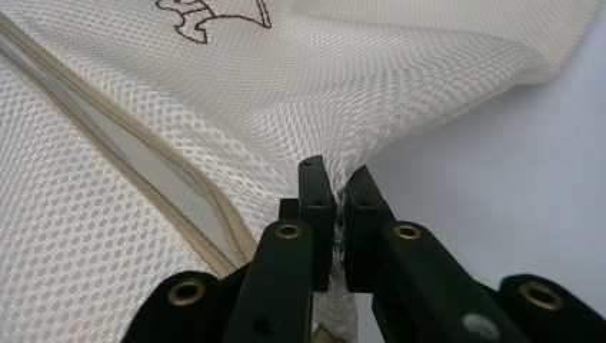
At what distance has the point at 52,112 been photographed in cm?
16.3

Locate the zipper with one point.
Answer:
(107, 122)

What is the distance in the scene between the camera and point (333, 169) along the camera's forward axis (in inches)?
3.96

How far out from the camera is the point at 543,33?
8.47 inches

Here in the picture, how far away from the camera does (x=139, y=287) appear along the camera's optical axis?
0.366 feet

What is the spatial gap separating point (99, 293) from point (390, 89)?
137 mm

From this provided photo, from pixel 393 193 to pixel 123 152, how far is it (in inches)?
5.94

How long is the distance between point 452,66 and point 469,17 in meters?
0.127

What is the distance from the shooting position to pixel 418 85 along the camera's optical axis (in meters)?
0.130

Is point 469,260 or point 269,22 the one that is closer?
point 469,260

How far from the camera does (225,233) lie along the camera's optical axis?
12.0 centimetres

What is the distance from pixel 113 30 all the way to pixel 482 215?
258mm

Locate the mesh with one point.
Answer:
[358,86]

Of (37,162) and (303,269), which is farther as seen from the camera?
(37,162)

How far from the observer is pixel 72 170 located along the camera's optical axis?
0.142 metres

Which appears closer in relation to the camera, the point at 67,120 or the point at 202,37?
the point at 67,120

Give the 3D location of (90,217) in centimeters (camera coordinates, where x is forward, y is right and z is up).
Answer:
(12.8, -8.8, -1.9)

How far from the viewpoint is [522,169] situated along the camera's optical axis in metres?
0.183

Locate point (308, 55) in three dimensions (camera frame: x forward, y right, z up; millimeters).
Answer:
(223, 5, 85)
